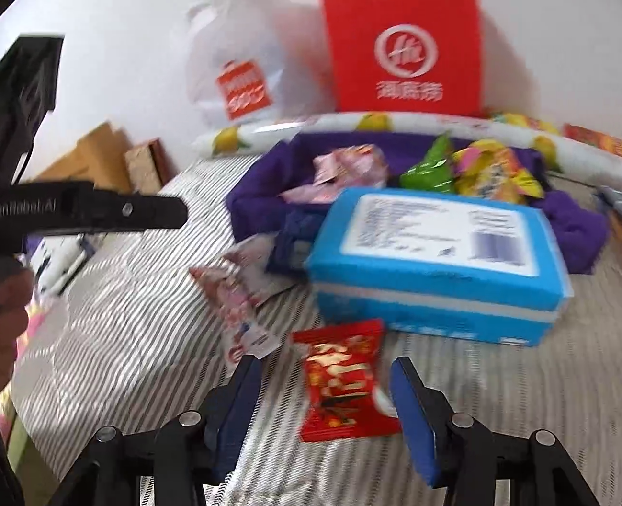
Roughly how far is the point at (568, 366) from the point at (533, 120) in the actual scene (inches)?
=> 17.3 inches
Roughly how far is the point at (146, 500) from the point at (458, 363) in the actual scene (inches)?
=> 8.6 inches
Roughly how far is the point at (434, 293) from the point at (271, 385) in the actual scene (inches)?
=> 4.4 inches
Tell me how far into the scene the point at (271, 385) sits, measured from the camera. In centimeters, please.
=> 16.9 centimeters
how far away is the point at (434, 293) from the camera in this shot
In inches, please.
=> 6.0 inches
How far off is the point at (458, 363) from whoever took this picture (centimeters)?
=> 15.5 centimeters
